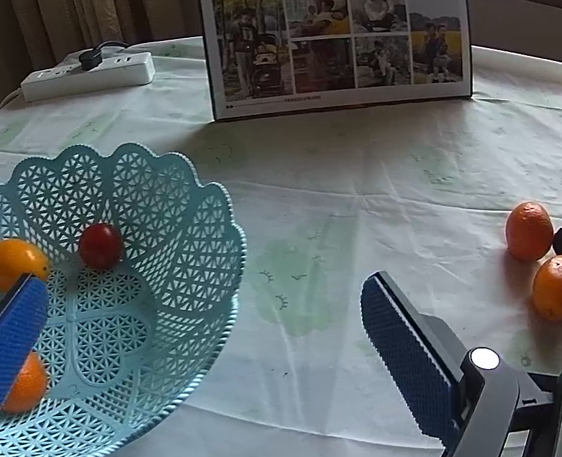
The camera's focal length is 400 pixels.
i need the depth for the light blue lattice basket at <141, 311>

0.217 metres

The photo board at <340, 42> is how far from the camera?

0.354 metres

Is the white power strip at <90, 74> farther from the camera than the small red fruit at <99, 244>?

yes

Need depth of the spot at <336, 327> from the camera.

0.215 metres

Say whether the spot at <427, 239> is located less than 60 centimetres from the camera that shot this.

yes

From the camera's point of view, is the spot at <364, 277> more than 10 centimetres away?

yes

